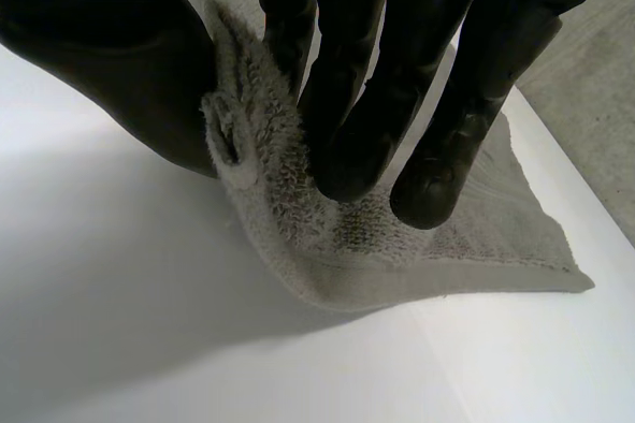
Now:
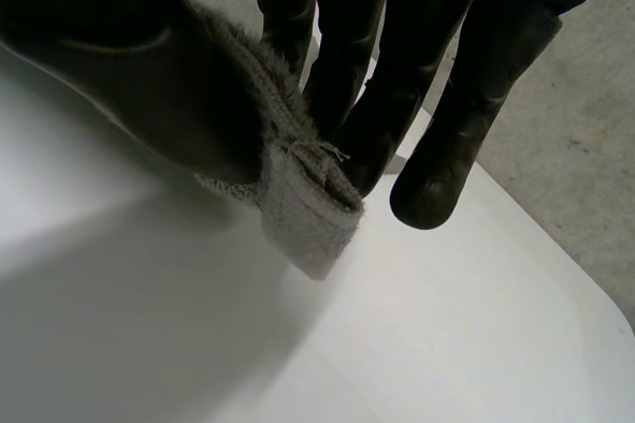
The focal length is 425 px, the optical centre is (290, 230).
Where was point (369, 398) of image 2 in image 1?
out of view
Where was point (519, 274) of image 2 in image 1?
out of view
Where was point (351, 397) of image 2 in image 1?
out of view
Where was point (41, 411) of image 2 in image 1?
out of view
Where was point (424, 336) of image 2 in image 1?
out of view
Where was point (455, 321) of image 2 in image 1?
out of view
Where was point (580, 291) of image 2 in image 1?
out of view
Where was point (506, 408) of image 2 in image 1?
out of view
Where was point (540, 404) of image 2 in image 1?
out of view
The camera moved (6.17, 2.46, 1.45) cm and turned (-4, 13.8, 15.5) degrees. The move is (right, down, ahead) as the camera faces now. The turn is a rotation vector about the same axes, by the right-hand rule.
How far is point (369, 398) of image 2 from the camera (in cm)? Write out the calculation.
Same point in image 1: out of view, so can't triangulate
Depth by eye ≈ 19.1 cm
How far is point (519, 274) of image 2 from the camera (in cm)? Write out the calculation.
Same point in image 1: out of view, so can't triangulate
Depth by eye ≈ 42.4 cm
